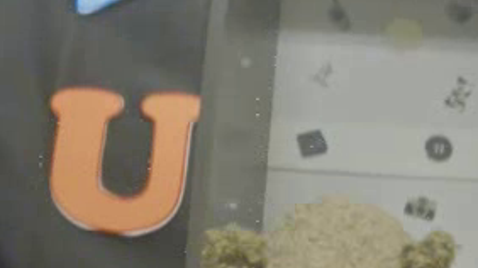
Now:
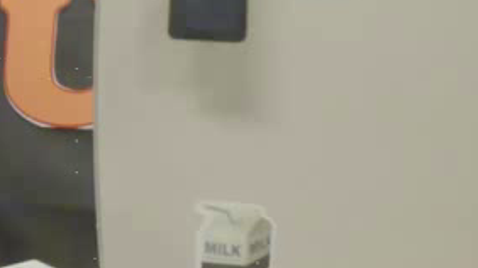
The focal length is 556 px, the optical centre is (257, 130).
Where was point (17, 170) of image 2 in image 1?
[54, 266]
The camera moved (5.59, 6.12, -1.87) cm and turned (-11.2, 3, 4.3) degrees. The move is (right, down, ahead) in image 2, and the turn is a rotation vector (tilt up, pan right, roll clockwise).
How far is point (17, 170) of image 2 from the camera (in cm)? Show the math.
In image 1: (54, 266)
Lens distortion: too large to triangulate
Depth by eye ~ 100.8 cm
